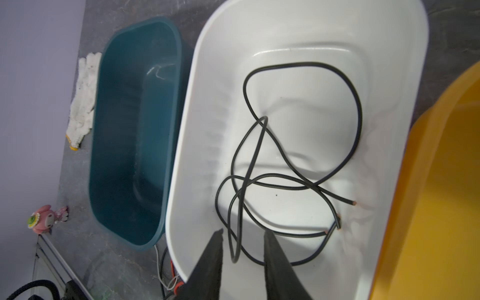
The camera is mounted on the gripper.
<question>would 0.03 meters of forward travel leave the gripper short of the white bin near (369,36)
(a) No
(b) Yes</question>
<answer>b</answer>
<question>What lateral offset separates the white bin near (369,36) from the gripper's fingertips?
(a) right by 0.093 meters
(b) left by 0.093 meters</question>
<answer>a</answer>
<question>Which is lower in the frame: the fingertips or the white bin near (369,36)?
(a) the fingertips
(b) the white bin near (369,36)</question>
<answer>a</answer>
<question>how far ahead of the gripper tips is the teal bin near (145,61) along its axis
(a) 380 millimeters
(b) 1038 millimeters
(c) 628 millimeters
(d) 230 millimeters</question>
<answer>d</answer>
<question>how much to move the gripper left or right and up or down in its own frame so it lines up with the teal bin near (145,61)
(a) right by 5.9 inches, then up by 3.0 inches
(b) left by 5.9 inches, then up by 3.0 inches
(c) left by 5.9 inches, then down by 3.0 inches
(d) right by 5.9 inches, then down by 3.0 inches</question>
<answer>b</answer>
